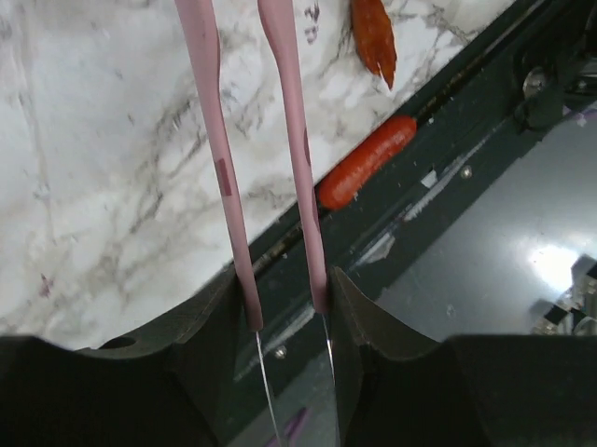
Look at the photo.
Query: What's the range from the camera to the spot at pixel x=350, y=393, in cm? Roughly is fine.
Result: roughly 8 cm
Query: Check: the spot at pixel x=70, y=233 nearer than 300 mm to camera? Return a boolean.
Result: true
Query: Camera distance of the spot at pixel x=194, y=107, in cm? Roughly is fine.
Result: roughly 21 cm
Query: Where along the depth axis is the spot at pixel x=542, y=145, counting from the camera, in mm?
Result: roughly 393 mm
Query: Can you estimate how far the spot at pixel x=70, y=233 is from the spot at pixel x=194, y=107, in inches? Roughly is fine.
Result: roughly 4 in
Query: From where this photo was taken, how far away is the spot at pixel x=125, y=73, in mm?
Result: roughly 182 mm
